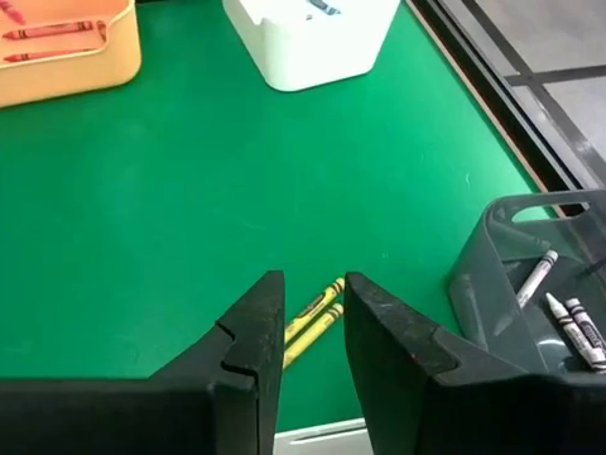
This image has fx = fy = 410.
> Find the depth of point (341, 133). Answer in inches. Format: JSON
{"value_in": 15.5}
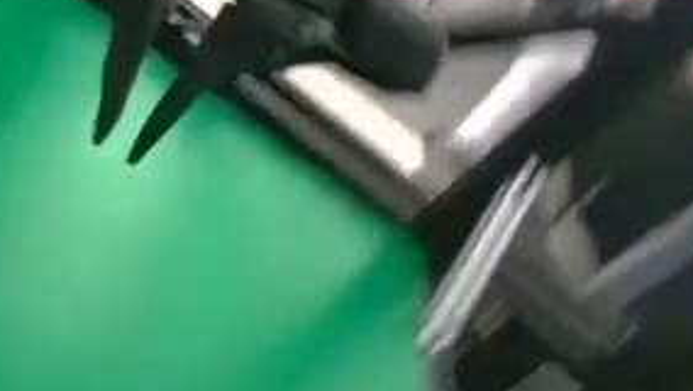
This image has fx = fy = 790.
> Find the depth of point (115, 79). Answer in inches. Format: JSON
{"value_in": 11.9}
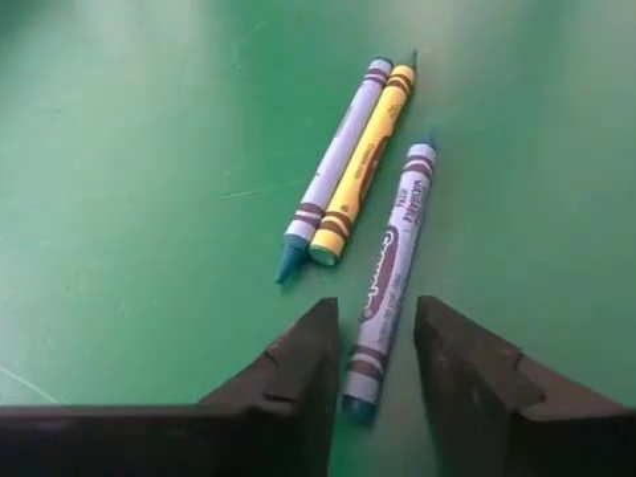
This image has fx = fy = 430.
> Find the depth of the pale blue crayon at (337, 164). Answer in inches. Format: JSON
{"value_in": 4.8}
